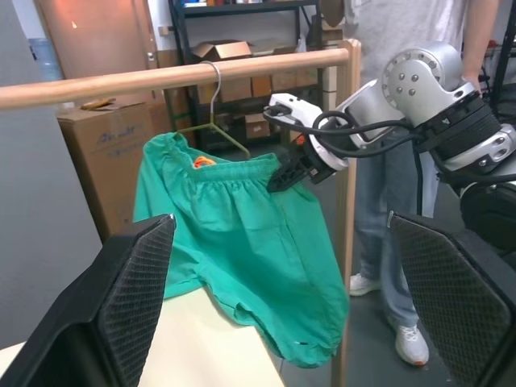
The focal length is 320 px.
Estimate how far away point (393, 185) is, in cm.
102.5
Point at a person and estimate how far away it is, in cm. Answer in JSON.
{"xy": [395, 201], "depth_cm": 103.4}
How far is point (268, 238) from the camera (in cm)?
43.6
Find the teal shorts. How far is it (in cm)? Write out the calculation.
Position in the image: (251, 233)
Opposite edges: (137, 183), (344, 290)
Apparent size = sqrt((344 - 137)^2 + (290 - 183)^2) = 233 px
True size: about 33.4 cm
Distance from the camera = focal length * true size / apparent size = 320 * 33.4 / 233 = 45.9 cm
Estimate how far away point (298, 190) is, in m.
0.422
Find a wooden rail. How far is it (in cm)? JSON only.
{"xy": [161, 77], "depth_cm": 40.5}
